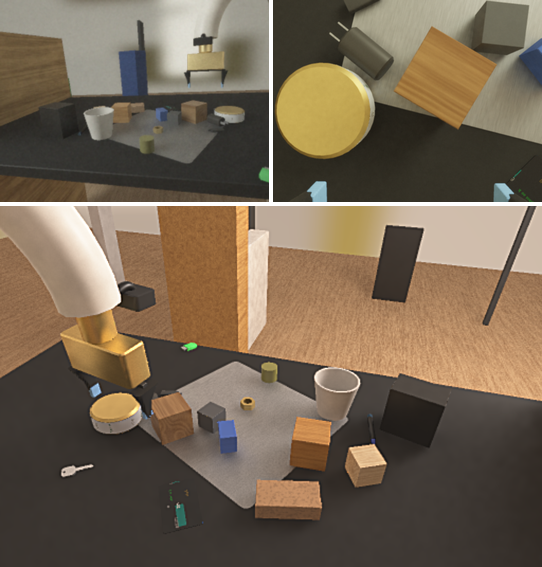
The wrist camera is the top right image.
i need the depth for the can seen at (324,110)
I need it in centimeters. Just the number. 20.2
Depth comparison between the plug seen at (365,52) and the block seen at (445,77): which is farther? plug
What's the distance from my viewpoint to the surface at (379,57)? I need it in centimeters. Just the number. 20.7
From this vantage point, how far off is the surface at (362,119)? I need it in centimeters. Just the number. 20.2
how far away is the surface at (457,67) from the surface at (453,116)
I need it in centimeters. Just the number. 3.8
